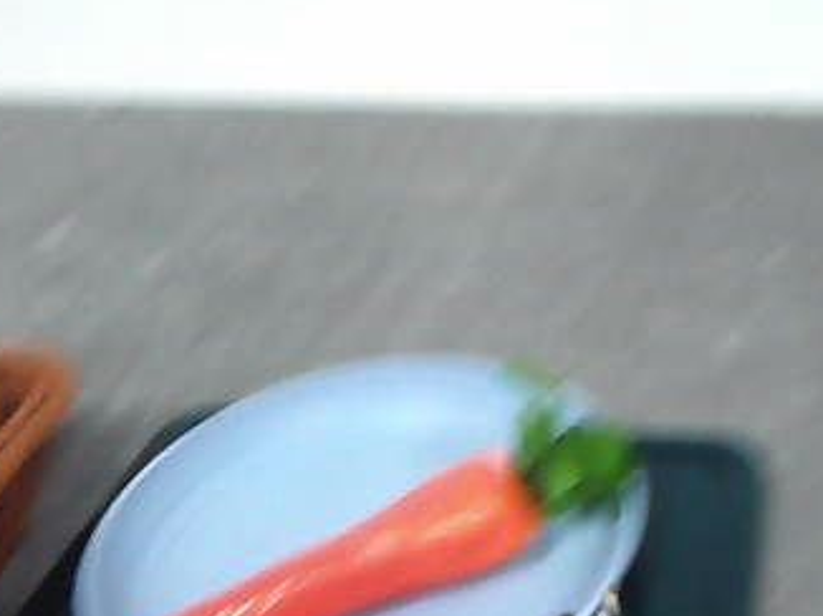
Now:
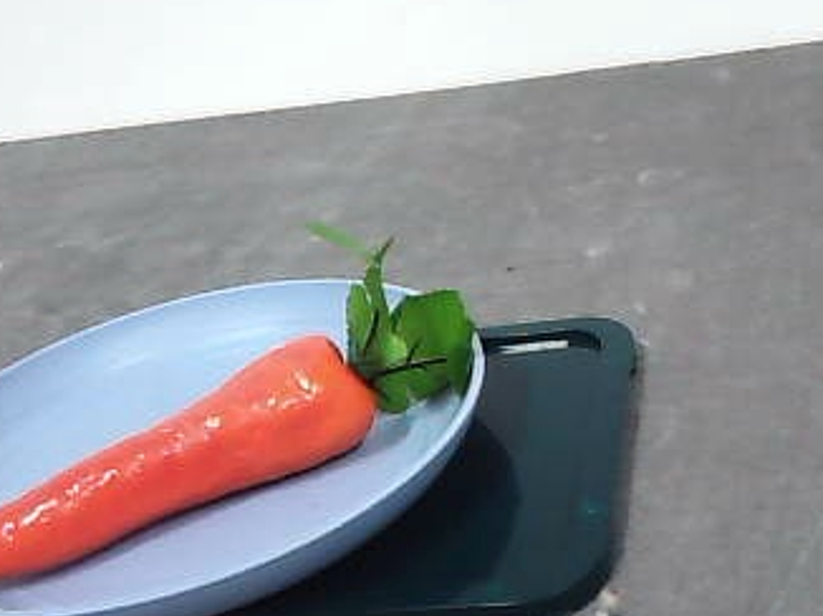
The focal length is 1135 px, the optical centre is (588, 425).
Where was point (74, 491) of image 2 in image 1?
[265, 598]
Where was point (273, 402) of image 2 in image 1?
[445, 526]
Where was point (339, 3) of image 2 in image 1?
[484, 16]
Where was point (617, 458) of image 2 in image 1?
[747, 606]
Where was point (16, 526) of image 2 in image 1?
out of view
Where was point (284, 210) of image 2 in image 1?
[423, 242]
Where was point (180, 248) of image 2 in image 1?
[326, 274]
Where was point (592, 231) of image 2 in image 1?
[721, 317]
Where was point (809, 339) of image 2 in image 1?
out of view
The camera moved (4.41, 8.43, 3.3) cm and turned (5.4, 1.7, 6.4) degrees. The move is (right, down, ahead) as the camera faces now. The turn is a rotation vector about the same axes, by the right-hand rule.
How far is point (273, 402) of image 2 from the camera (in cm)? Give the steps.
Match in image 1: (445, 526)
Lens distortion: small
Corrected for the turn = (445, 526) rotated by (-5.4, -1.7, -6.4) degrees = (427, 653)
Disparity in y = 653 - 402 = 251 px
Pixels from centre = 653 - 425 = 228 px
Depth = (focal length * move down - pixels from centre * move ahead) / disparity = (1135 * 8.43 - 228 * 3.3) / 251 = (9568.05 - 752.4) / 251 = 8815.65 / 251 = 35.1 cm
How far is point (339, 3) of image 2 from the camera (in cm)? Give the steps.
Match in image 1: (484, 16)
Lens distortion: small
Corrected for the turn = (484, 16) rotated by (-5.4, -1.7, -6.4) degrees = (415, 147)
Disparity in y = 147 - 3 = 144 px
Pixels from centre = 147 - 425 = -278 px
Depth = (focal length * move down - pixels from centre * move ahead) / disparity = (1135 * 8.43 - (-278) * 3.3) / 144 = (9568.05 - (-917.4)) / 144 = 10485.45 / 144 = 72.8 cm
